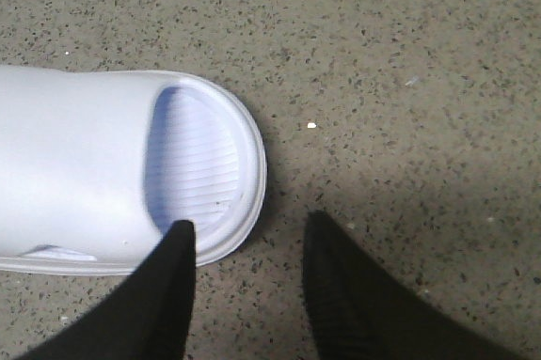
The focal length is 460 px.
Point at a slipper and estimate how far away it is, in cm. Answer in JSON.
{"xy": [72, 167], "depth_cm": 18.8}
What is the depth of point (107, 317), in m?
0.073
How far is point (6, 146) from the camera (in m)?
0.189
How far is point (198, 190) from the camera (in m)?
0.206
